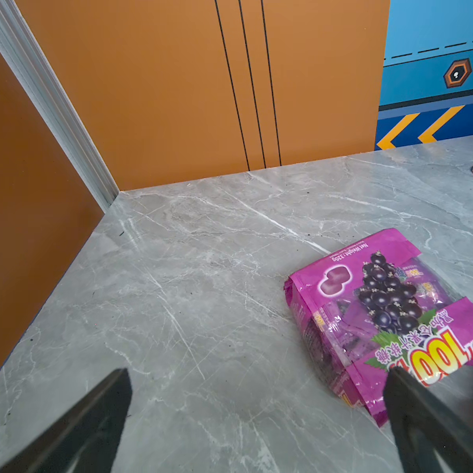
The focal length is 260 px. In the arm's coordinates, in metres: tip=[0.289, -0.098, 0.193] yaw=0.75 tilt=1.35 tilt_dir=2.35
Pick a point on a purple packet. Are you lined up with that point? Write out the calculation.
Purple packet: pixel (379, 316)
Spot straight below the gripper: below the picture
Error right in the picture ~ 0.093 m
Error up in the picture ~ 0.092 m
Picture right, in the arm's axes = (cos(yaw), sin(yaw)) = (cos(0.75), sin(0.75)) = (0.732, 0.682)
Picture up, in the arm's axes = (-sin(yaw), cos(yaw)) = (-0.682, 0.732)
Move = error right * picture right + error up * picture up = 0.093 * (0.732, 0.682) + 0.092 * (-0.682, 0.732) = (0.005, 0.131) m
Target = tip + move = (0.289, -0.098) + (0.005, 0.131) = (0.294, 0.033) m
Distance to move = sqrt(0.005**2 + 0.131**2) = 0.131 m
Lined up (within 0.02 m)? 0.131 >= 0.02, so no
